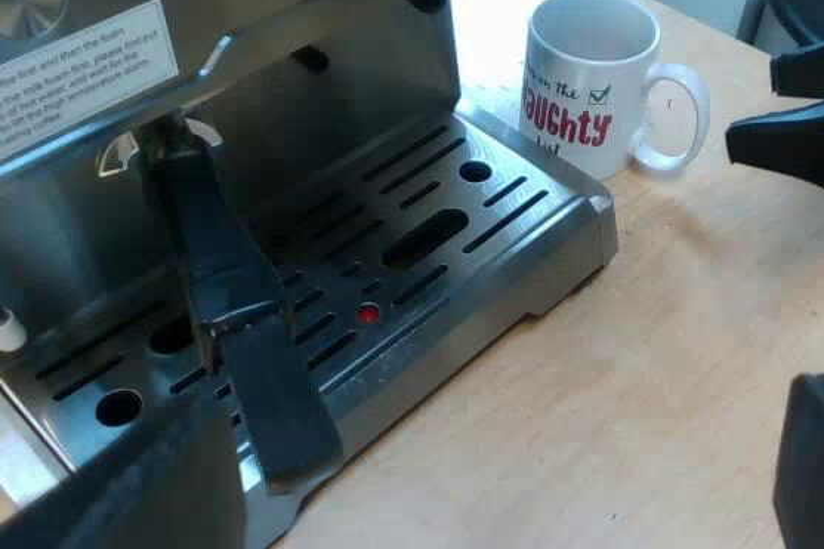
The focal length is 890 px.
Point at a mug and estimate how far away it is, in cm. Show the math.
Position in the image: (592, 74)
Endpoints: (522, 85), (703, 85)
Apparent size = 703 - 522 = 181 px
Real size ≈ 10.8 cm
Depth = focal length × real size / apparent size = 890 × 10.8 / 181 = 53.1 cm
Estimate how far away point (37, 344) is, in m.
0.401
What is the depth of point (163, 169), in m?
0.280
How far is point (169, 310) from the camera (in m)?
0.424
